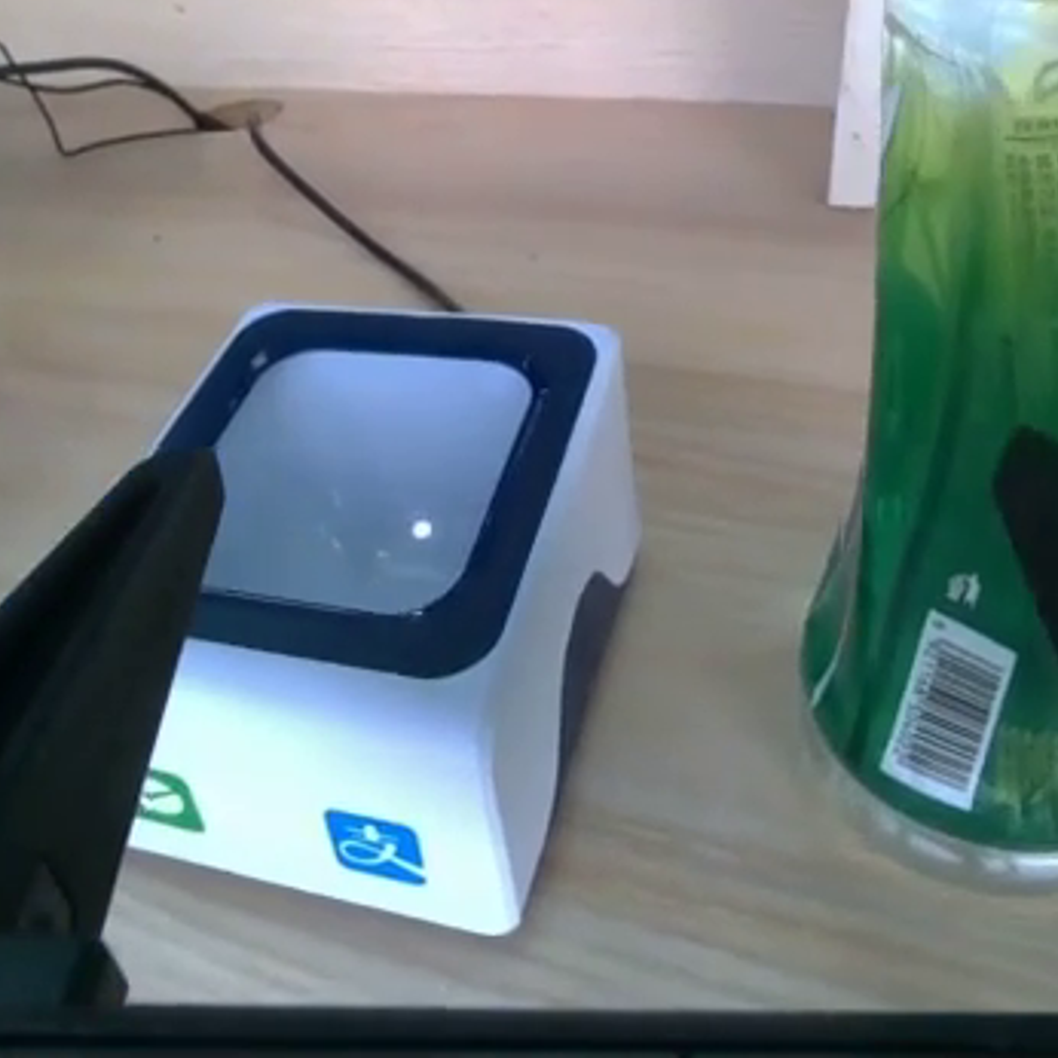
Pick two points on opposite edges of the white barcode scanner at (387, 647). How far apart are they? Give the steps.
True size ~ 12.3 cm
Opposite edges: (370, 904), (411, 312)
Apparent size = sqrt((411 - 370)**2 + (904 - 312)**2) = 593 px
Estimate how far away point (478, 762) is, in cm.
15.6
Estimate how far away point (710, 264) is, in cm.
37.3
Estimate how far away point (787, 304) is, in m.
0.348
